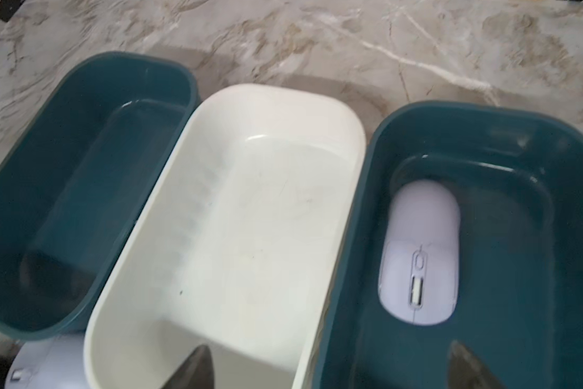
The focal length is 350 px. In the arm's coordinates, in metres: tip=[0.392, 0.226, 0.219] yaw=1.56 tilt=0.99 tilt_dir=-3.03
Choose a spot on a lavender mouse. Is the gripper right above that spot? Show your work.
Lavender mouse: at (420, 253)
Going straight down, the gripper lands at: (378, 376)
Gap right in the image ~ 0.036 m
Gap up in the image ~ 0.073 m
Image right, in the arm's axes = (cos(yaw), sin(yaw)) = (cos(1.56), sin(1.56)) = (0.011, 1.000)
Image up, in the arm's axes = (-sin(yaw), cos(yaw)) = (-1.000, 0.011)
Move = gap right * image right + gap up * image up = 0.036 * (0.011, 1.000) + 0.073 * (-1.000, 0.011) = (-0.073, 0.037) m
New position = tip + move = (0.392, 0.226) + (-0.073, 0.037) = (0.319, 0.263) m
Distance to move = sqrt((-0.073)**2 + 0.037**2) = 0.082 m
Lined up (within 0.02 m)? 0.082 >= 0.02, so no
